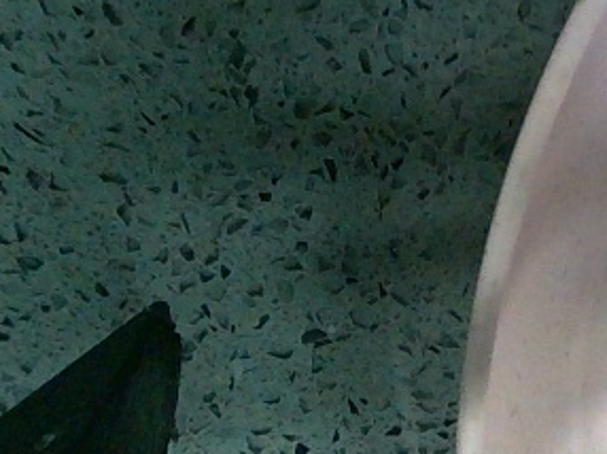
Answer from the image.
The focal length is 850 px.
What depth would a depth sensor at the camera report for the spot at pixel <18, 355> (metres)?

0.120

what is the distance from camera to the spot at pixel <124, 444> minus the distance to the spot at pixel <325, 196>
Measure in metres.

-0.025

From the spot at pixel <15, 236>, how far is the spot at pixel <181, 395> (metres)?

0.030

